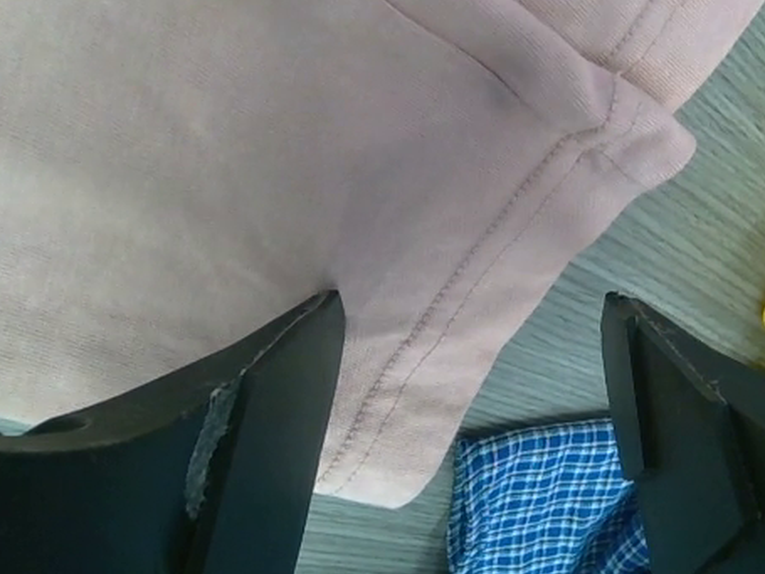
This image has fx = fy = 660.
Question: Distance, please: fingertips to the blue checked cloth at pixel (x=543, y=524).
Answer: 10 cm.

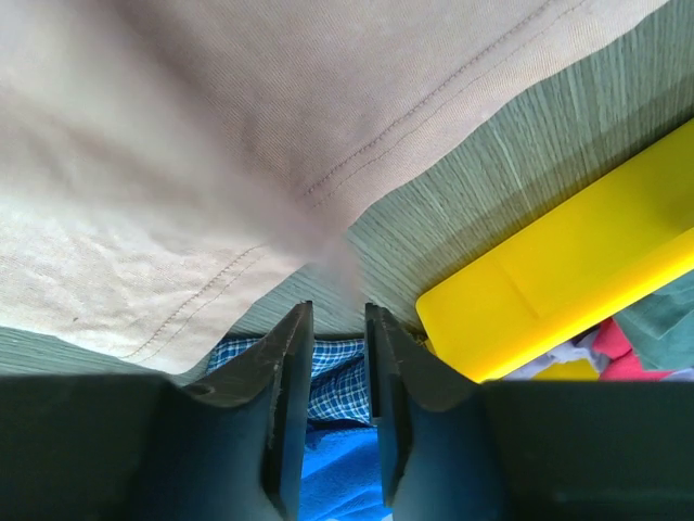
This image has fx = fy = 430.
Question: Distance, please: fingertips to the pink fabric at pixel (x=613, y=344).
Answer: 24 cm.

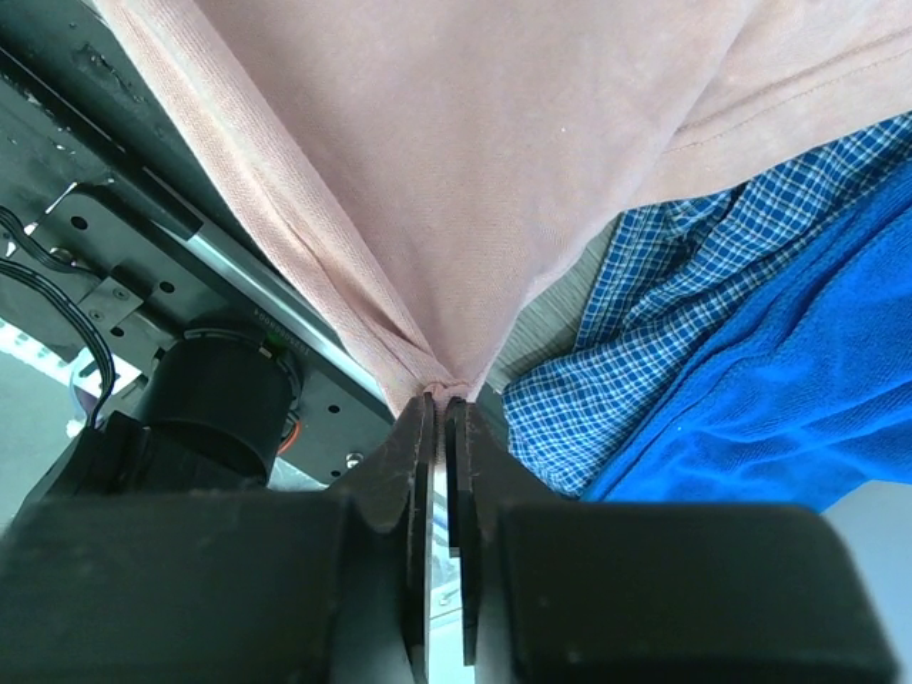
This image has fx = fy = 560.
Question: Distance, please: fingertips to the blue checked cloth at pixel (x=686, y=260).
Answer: 14 cm.

